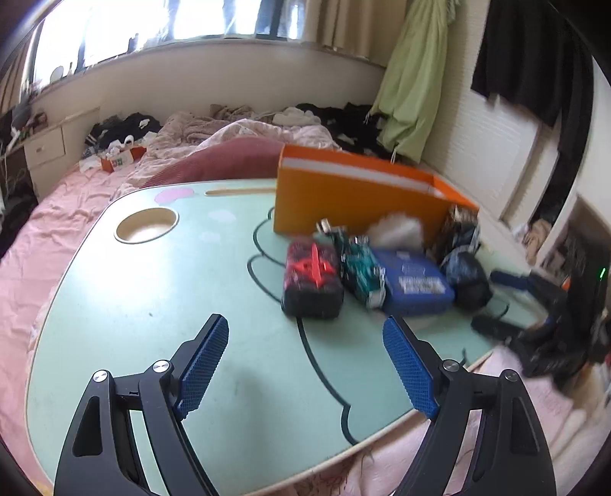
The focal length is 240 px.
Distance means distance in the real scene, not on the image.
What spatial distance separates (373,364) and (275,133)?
70.6 centimetres

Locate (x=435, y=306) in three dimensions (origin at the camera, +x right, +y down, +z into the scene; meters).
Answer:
(0.102, 0.039, 0.159)

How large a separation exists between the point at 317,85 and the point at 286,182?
1310 millimetres

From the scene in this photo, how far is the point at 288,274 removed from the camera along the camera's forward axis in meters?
0.148

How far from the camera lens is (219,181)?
0.319 metres

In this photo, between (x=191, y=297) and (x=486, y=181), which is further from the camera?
(x=486, y=181)

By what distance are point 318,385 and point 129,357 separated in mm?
114

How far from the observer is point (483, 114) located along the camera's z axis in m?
0.619

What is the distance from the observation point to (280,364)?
12.3 centimetres

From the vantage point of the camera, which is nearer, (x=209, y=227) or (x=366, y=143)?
(x=209, y=227)

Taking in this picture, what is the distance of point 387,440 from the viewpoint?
91 millimetres

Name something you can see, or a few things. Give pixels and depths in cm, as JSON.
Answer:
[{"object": "mint-green lap table", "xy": [160, 298], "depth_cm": 14.4}, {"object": "round cup hollow", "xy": [147, 229], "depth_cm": 20.9}, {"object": "red emblem", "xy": [315, 266], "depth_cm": 15.4}, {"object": "green toy car", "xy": [361, 267], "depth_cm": 16.6}, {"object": "blue tin", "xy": [414, 282], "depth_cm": 16.3}]

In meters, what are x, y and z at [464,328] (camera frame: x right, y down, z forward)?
(0.134, 0.061, 0.157)

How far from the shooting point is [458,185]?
85.1cm

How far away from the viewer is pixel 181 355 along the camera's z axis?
68 mm

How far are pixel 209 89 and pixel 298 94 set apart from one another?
51.0cm

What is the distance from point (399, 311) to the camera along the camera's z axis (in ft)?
0.507

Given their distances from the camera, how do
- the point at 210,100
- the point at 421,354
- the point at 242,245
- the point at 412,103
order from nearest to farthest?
the point at 421,354 < the point at 242,245 < the point at 412,103 < the point at 210,100
